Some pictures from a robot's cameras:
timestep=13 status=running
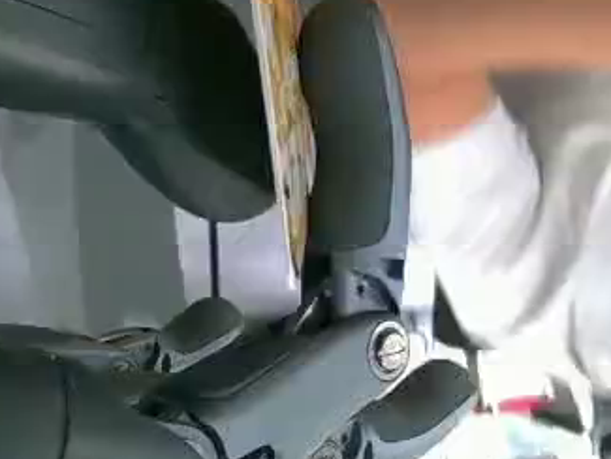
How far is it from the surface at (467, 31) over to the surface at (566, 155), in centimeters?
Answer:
22.8
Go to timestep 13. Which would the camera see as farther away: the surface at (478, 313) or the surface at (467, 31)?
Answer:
surface at (478, 313)
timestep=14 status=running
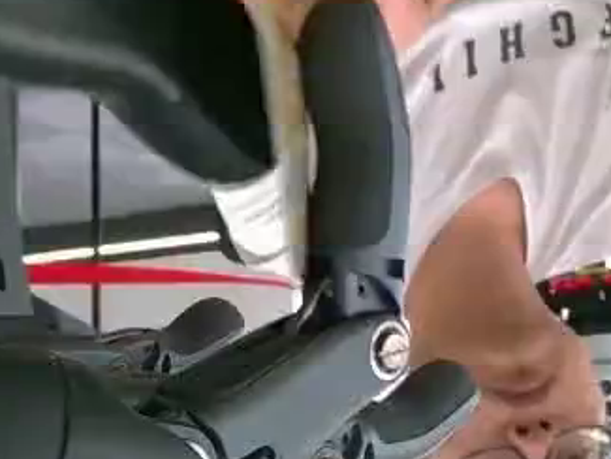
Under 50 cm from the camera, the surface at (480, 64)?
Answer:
no
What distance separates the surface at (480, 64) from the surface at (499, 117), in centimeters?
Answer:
5.1
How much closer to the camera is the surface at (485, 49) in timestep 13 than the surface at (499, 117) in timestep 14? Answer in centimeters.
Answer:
22.0
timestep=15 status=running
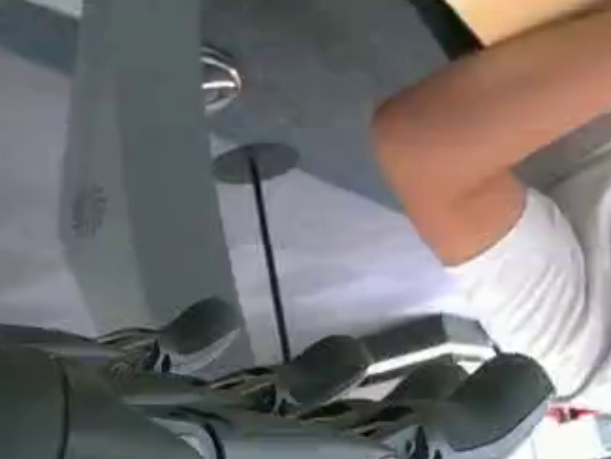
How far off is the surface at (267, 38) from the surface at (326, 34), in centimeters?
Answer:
14.4
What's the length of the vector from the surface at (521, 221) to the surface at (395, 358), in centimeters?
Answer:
459.8
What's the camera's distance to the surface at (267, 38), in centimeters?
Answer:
191.2
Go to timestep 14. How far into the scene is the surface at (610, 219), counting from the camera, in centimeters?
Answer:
80.4
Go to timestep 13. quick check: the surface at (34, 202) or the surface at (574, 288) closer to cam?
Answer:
surface at (574, 288)
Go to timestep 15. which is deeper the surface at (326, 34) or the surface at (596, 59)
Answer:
surface at (326, 34)
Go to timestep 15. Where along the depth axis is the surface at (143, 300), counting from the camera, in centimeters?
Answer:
123.1
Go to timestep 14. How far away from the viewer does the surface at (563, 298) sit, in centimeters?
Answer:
175.3
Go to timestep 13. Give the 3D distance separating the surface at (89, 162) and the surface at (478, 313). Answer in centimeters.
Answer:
67.6
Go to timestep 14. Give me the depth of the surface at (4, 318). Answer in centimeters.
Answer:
114.2
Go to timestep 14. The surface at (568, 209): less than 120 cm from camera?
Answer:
yes
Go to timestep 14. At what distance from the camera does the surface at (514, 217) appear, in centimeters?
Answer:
75.1
